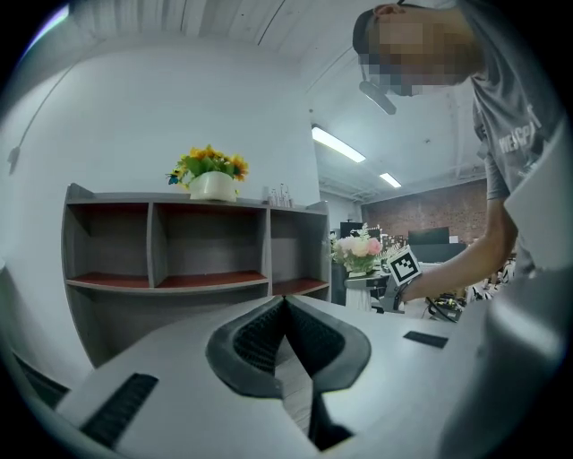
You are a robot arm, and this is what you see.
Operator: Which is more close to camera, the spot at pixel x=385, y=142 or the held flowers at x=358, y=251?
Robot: held flowers at x=358, y=251
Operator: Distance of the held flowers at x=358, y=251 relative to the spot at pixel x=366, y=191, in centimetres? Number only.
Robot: 471.1
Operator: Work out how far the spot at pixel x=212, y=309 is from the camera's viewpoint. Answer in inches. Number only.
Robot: 14.7
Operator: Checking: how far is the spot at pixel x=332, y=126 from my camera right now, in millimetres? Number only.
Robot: 1724
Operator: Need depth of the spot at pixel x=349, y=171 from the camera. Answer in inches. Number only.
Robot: 121.3
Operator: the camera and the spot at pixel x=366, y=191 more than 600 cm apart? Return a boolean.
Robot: false
